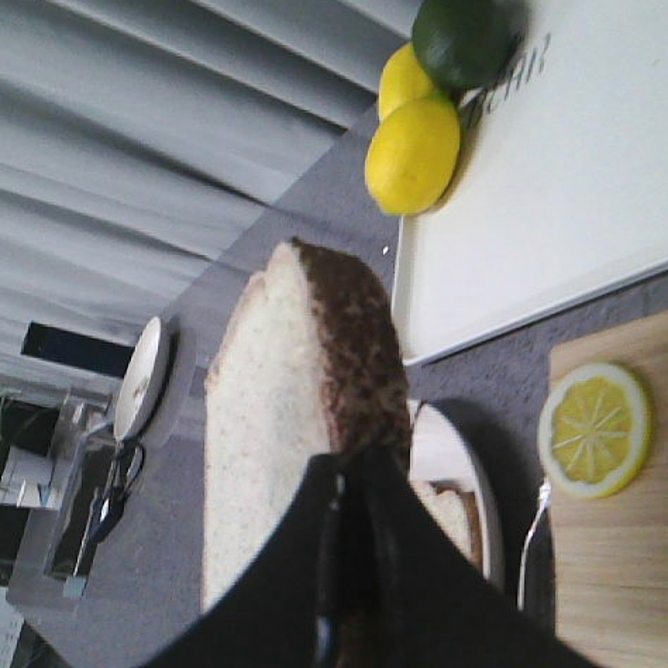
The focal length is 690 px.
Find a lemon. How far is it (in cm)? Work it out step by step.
Position in the image: (595, 417)
Opposite edges: (594, 364), (594, 496)
Span in pixels = 496 - 364 = 132 px
Actual span ≈ 5.5 cm
Distance from the camera = focal length · actual span / span in pixels = 690 · 5.5 / 132 = 28.8 cm
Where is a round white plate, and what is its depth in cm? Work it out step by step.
Position in the image: (144, 378)
Opposite edges: (122, 440), (163, 327)
Span in pixels = √((163 - 122)² + (440 - 327)²) = 120 px
Actual span ≈ 19.5 cm
Distance from the camera = focal length · actual span / span in pixels = 690 · 19.5 / 120 = 112.1 cm
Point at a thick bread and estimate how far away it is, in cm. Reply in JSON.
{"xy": [307, 375], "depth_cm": 12.5}
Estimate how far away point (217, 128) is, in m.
0.76
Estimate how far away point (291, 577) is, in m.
0.08
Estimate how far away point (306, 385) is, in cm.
12.6
